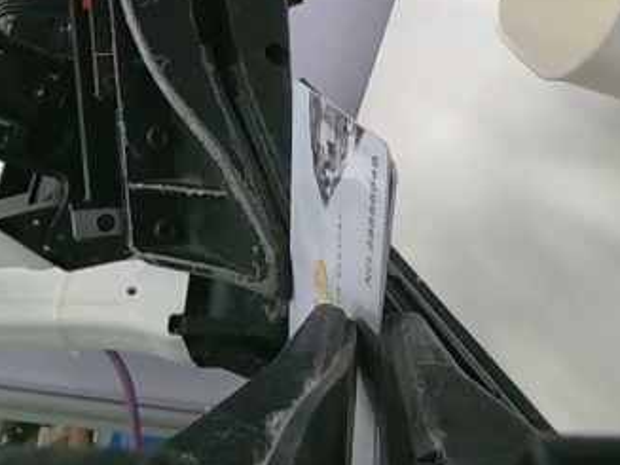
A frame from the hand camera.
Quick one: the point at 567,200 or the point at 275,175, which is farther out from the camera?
The point at 567,200.
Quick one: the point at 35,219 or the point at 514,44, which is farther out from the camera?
The point at 35,219.
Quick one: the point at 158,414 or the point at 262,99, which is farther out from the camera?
The point at 158,414.
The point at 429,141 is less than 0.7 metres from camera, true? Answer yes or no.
Yes.
